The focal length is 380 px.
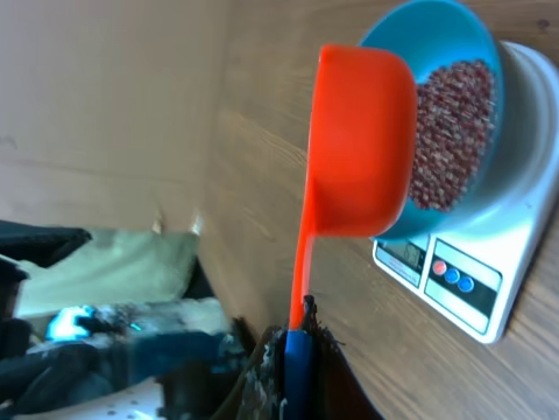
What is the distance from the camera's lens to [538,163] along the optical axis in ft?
0.759

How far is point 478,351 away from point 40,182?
0.916 metres

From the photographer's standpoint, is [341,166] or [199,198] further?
[199,198]

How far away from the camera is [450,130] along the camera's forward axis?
0.275 metres

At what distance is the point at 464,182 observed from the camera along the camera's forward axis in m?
0.264

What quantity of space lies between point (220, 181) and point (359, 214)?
866 millimetres

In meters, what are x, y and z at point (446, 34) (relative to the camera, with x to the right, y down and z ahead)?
(0.123, -0.129, 0.266)

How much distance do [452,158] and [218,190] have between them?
737mm

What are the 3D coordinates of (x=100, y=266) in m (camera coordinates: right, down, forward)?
(-0.535, 0.170, 1.183)

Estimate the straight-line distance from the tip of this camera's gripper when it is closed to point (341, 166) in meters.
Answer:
0.047

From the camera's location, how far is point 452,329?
32.2cm

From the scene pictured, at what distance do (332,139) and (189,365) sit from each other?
55.9 centimetres

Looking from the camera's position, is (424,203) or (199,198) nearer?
(424,203)

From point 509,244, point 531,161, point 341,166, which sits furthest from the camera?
point 509,244

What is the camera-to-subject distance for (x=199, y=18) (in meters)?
0.879

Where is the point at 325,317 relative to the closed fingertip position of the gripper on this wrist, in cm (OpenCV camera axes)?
(5.5, 10.9, 40.6)

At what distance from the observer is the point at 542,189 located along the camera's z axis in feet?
0.784

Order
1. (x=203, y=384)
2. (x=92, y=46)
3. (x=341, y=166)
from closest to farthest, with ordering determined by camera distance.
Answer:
(x=341, y=166), (x=203, y=384), (x=92, y=46)

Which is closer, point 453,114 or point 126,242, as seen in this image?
point 453,114

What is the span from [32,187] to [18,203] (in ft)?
0.153

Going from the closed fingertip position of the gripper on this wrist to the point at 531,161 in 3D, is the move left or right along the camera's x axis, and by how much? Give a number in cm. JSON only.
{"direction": "right", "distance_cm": 15.4}

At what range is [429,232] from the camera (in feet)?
0.774

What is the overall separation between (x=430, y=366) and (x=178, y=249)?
103.5cm

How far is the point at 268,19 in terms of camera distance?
75.8 cm

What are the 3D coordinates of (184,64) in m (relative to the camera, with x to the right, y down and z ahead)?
(-0.221, -0.342, 0.908)

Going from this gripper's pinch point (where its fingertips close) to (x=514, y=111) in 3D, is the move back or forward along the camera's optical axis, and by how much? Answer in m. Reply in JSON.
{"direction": "forward", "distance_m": 0.103}

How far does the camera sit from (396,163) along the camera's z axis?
10.0 centimetres
